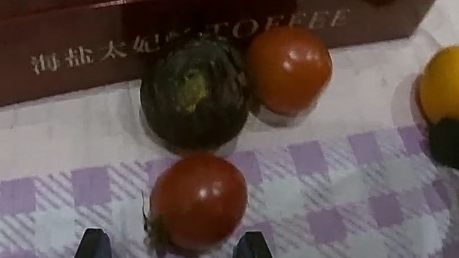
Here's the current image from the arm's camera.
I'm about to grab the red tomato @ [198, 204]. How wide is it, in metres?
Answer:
roughly 0.03 metres
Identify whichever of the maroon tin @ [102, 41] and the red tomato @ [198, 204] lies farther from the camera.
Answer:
My answer is the maroon tin.
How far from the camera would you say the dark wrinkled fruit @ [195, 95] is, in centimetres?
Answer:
About 13 centimetres.
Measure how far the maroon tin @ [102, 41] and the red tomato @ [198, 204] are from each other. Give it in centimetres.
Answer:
They're about 6 centimetres apart.
